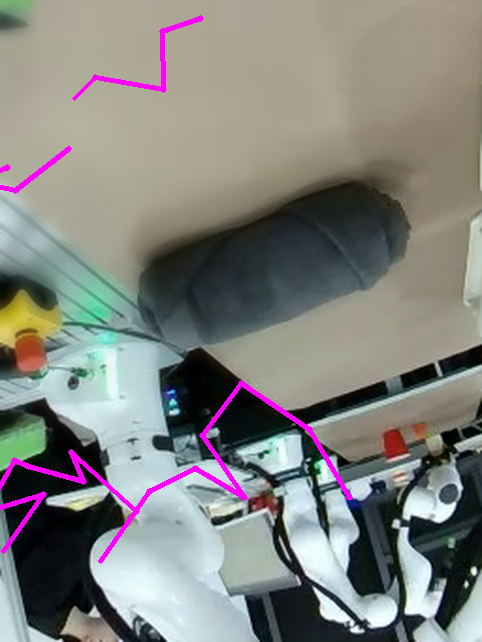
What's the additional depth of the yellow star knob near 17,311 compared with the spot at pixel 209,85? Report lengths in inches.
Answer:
16.7
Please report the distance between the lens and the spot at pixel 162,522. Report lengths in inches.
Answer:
38.3
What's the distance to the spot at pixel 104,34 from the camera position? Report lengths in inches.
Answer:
12.0
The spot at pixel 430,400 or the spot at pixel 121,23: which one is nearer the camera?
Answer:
spot at pixel 121,23
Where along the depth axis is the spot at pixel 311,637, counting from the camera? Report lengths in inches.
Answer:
170.3
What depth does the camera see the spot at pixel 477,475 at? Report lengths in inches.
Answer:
163.3
